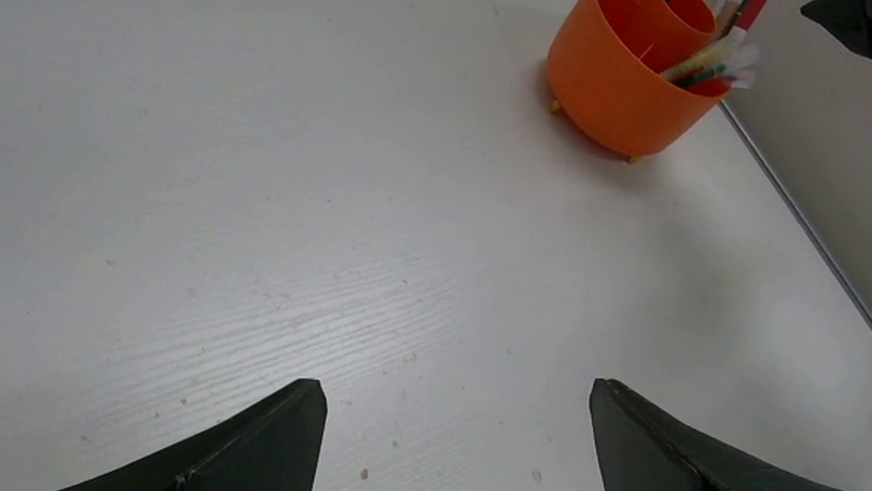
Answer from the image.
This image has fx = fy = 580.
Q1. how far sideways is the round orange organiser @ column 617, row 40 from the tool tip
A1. right 11.3 cm

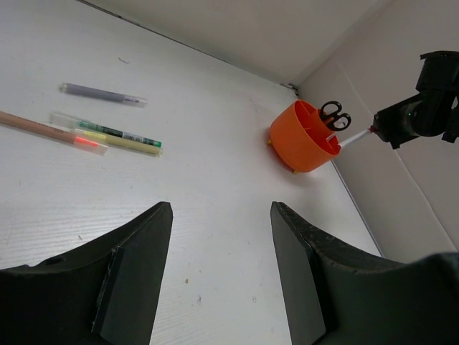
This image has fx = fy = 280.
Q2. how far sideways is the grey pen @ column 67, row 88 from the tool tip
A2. left 20.9 cm

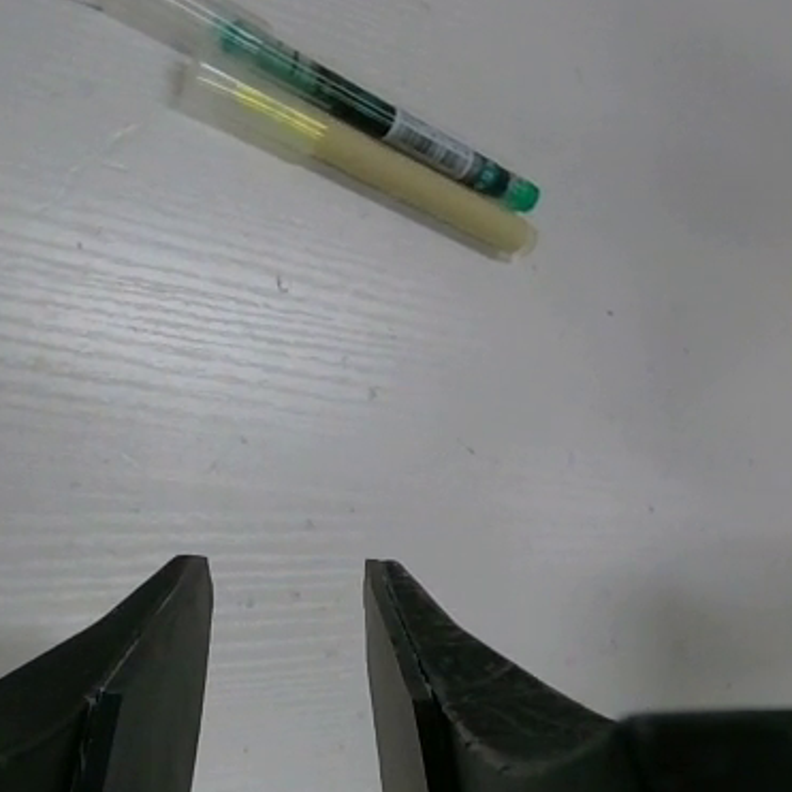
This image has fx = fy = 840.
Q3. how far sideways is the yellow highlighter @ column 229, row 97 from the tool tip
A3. left 1.7 cm

